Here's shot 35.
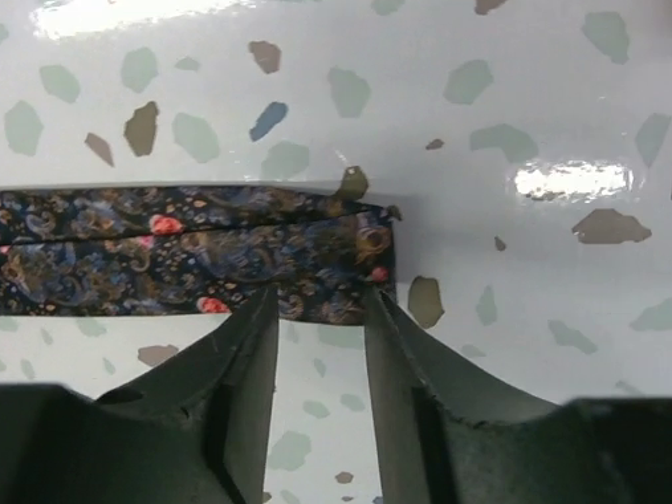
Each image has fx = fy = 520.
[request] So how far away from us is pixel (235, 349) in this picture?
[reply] about 9.7 cm
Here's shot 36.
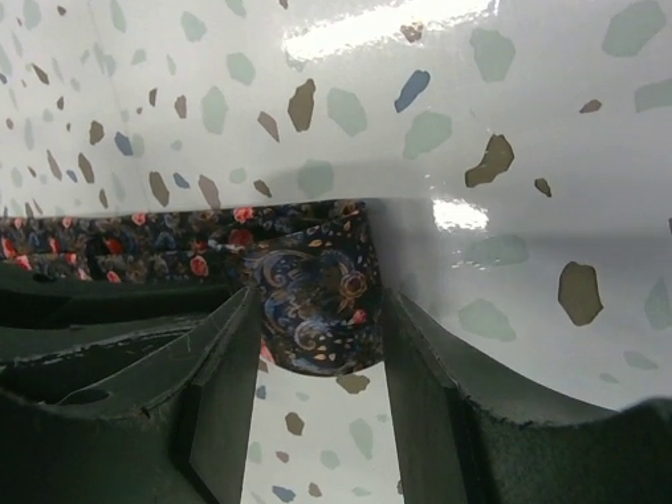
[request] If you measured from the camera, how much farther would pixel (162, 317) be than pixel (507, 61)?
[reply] about 6.0 cm
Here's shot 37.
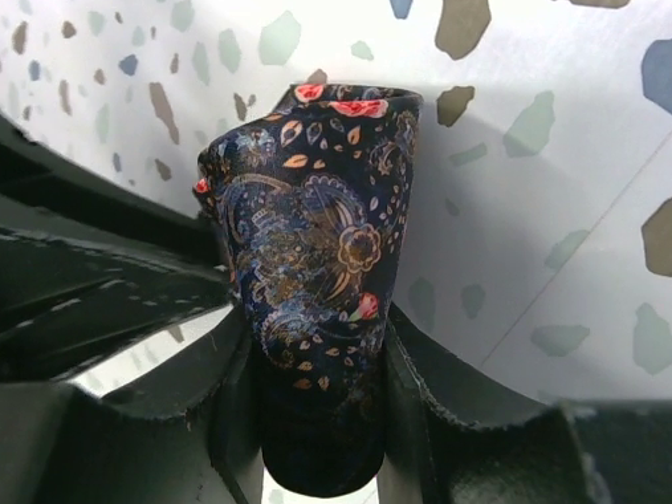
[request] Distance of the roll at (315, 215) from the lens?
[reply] about 9.1 cm
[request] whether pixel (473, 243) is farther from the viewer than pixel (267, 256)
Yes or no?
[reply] yes
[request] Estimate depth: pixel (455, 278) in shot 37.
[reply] about 14.6 cm
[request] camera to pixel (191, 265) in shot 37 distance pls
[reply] about 17.0 cm
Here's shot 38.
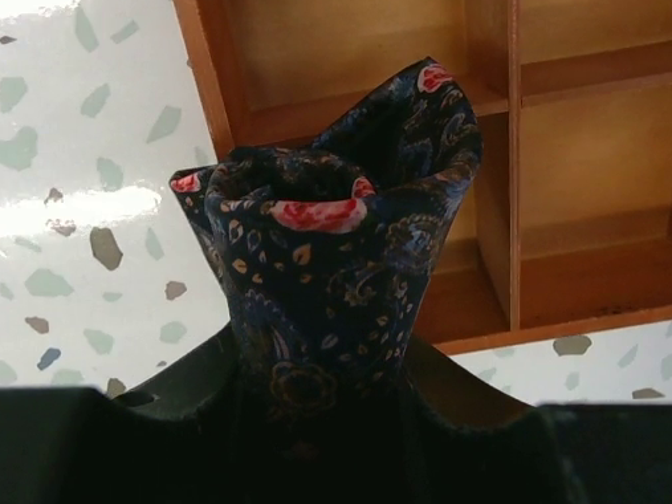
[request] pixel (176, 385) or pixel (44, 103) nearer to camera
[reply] pixel (176, 385)
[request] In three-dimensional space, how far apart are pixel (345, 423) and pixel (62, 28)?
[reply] about 16.8 cm
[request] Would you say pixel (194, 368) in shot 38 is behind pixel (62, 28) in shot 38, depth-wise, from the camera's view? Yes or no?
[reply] no
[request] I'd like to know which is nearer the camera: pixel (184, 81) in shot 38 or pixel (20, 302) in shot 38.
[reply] pixel (184, 81) in shot 38
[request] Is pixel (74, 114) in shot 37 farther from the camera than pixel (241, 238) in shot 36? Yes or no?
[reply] yes
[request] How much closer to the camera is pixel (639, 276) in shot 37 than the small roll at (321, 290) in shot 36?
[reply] 5.0 cm
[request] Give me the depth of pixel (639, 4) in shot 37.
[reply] about 10.5 cm
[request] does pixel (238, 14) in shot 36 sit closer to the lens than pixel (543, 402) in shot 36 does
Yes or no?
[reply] no
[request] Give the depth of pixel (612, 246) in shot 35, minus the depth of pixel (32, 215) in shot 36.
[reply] -21.6 cm
